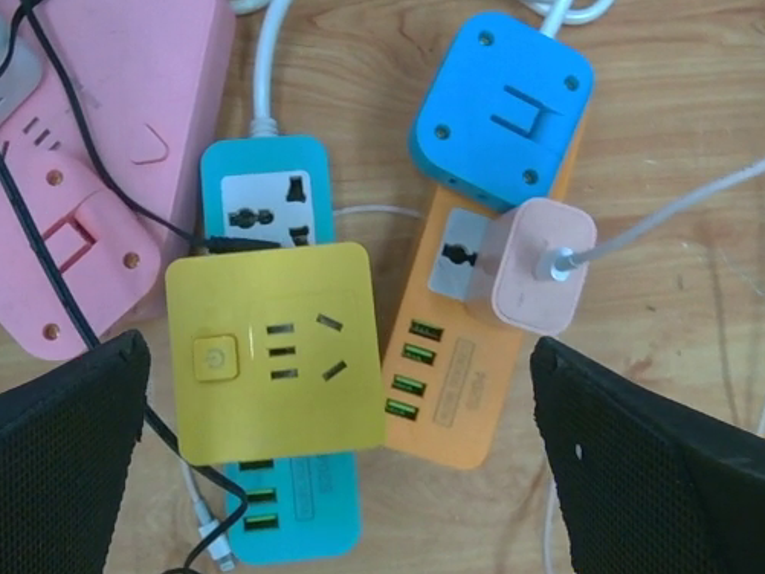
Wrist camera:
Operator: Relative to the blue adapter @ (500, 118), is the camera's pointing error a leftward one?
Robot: yes
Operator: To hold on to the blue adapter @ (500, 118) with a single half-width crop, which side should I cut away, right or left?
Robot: left
